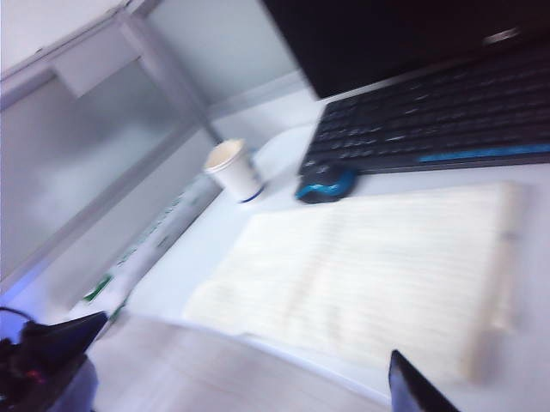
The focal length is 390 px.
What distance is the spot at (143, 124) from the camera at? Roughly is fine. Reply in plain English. It's roughly 37 inches from the lens.
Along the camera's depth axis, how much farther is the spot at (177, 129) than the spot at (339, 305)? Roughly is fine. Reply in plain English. Something like 24 inches.
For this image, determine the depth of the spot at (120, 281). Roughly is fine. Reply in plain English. 29 inches, roughly.
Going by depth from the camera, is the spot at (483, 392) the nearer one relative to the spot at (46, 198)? yes
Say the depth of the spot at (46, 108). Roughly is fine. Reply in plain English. Approximately 32 inches.
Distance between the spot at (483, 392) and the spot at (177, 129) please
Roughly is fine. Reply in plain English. About 34 inches apart.
